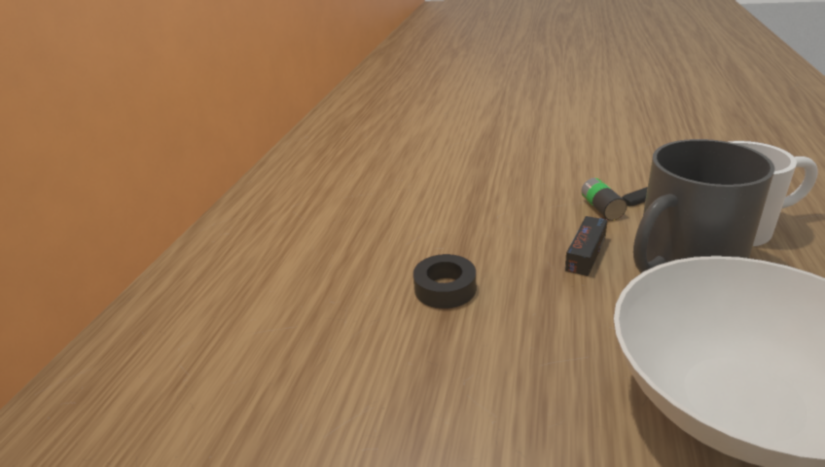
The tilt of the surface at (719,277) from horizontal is 65°.
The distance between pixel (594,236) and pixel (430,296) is 17 cm.
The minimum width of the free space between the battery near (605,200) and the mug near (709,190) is 5 cm.
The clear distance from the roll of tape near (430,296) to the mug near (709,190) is 13 cm.
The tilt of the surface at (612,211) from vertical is 0°.
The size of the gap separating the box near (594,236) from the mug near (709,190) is 3 cm.
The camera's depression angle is 32°.
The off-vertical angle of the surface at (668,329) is 45°.
